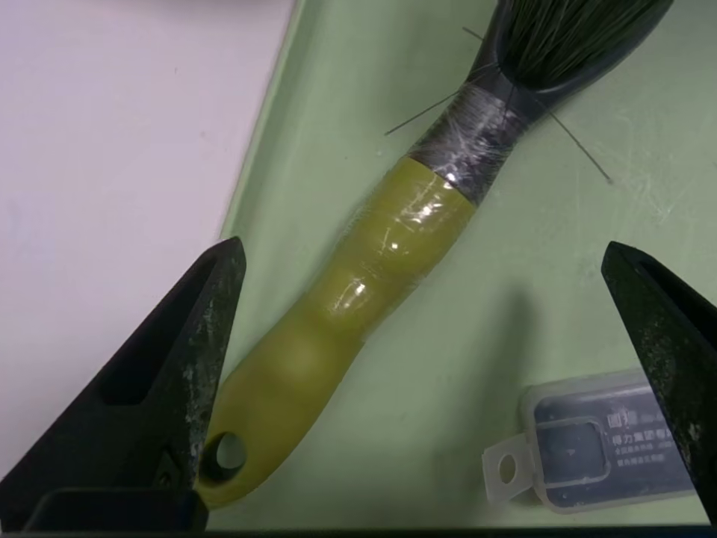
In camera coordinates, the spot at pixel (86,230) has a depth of 170mm.
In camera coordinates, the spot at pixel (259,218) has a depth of 165mm.
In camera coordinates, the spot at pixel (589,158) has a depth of 158mm.
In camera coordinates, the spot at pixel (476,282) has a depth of 157mm.
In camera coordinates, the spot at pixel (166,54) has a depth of 174mm.
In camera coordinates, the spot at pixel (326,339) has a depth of 135mm.
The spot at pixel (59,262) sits 169mm from the camera.
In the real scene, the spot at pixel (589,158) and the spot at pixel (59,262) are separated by 184mm, point to point.
